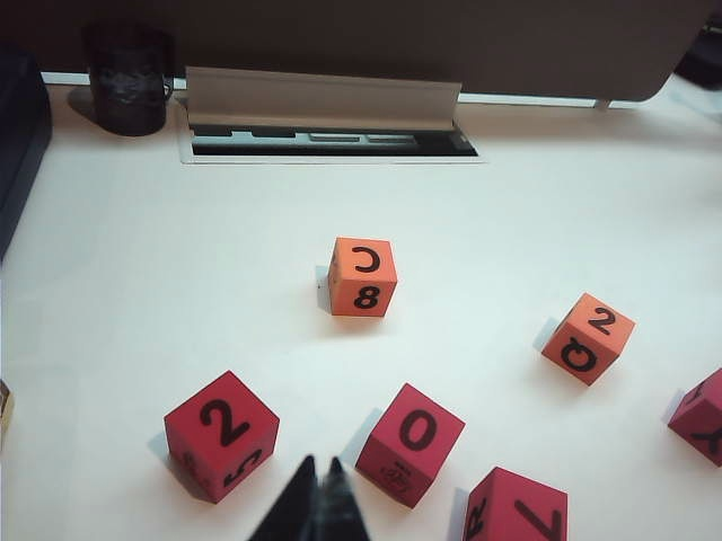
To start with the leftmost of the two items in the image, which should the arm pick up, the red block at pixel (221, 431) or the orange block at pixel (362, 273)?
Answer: the red block
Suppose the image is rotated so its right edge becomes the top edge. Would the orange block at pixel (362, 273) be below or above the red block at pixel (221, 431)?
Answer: above
